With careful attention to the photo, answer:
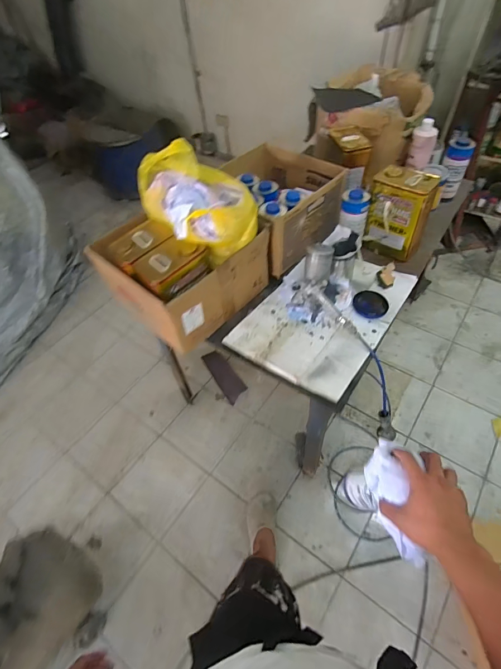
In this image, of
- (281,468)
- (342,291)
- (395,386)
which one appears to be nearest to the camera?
(342,291)

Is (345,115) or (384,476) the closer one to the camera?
(384,476)

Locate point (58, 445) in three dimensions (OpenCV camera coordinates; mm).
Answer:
(-855, 494, 1546)

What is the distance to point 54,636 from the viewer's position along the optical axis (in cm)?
90.1

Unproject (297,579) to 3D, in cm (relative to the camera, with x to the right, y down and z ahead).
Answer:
(16.0, 84.2, 119.3)

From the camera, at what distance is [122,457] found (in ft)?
4.90

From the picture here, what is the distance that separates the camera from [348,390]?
86.3cm

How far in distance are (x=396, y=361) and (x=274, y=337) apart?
0.99m

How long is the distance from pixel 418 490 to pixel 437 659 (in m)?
1.00

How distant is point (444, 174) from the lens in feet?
4.07

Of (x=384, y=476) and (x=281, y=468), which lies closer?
(x=384, y=476)

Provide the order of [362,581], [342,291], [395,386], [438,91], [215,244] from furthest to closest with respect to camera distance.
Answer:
[438,91]
[395,386]
[362,581]
[342,291]
[215,244]

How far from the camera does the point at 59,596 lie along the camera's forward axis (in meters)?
0.90

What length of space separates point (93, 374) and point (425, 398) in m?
1.62

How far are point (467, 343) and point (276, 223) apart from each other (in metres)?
1.30

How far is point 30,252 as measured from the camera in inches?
70.09

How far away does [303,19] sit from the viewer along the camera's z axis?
2.00 m

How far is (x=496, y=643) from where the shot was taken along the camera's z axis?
35.6 cm

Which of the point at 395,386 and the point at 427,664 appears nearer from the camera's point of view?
the point at 427,664

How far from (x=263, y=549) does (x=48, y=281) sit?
1.69m

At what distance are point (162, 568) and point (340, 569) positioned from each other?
623 millimetres

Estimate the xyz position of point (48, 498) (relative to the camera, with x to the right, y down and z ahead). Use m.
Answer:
(-0.825, 0.668, 1.415)

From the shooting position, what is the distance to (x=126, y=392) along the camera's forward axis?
1.71 m
